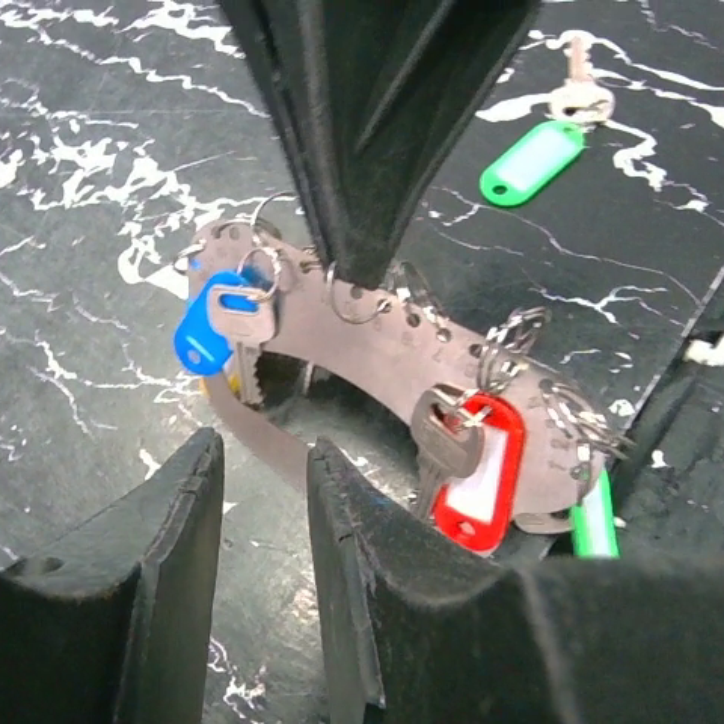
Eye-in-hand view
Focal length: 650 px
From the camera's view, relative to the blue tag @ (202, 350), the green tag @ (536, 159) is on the right.
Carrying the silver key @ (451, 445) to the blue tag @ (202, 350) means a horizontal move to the left in the frame.
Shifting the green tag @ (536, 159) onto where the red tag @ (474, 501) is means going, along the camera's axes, 51 millimeters to the left, 124 millimeters down and 83 millimeters back.
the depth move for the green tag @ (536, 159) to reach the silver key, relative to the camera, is closer
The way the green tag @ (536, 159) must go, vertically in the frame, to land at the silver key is down.
